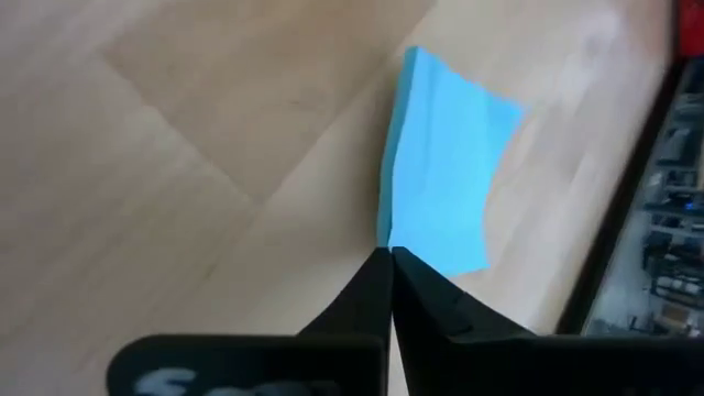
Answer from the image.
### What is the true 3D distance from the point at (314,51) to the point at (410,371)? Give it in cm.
8.5 cm.

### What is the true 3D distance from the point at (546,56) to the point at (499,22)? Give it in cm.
5.7 cm.

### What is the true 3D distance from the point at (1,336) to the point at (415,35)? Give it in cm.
13.1 cm.

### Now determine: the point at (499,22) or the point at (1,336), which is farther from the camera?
The point at (499,22).

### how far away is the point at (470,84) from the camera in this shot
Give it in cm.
13.7 cm.

